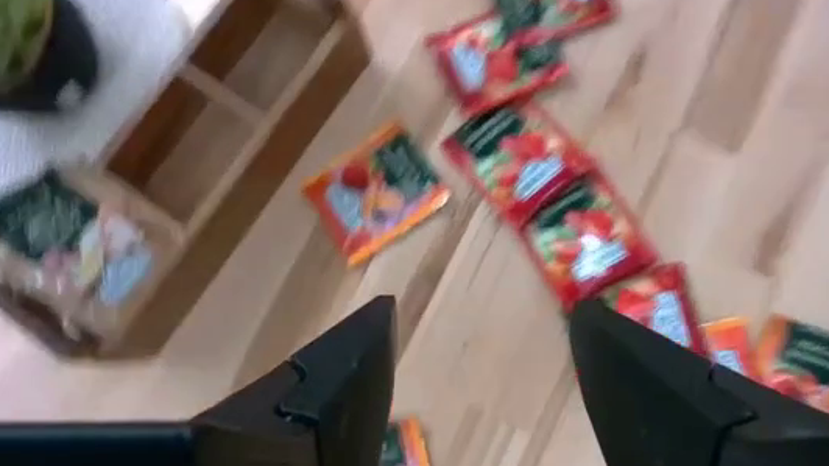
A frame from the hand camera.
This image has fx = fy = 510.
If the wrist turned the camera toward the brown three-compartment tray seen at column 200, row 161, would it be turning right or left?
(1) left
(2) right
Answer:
1
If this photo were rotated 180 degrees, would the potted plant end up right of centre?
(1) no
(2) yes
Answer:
2
